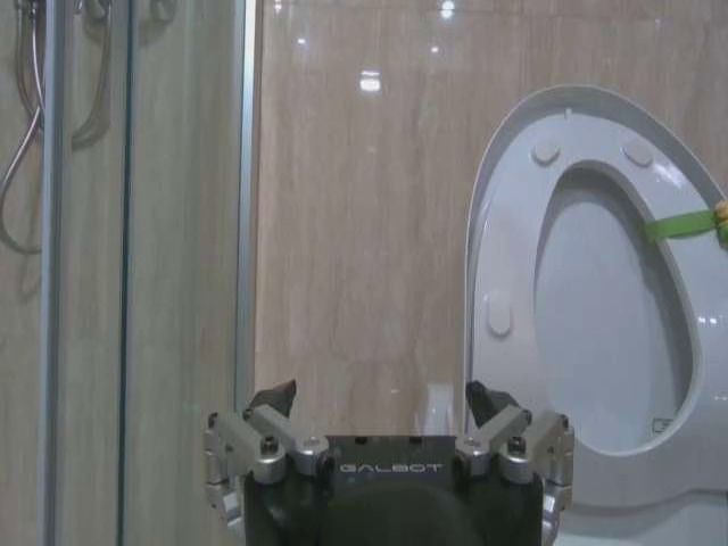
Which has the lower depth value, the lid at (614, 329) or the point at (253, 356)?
the lid at (614, 329)
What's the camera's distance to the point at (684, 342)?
499 millimetres
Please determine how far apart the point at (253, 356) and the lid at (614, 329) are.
695 millimetres
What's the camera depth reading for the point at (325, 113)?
835 millimetres
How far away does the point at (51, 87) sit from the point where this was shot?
789 millimetres
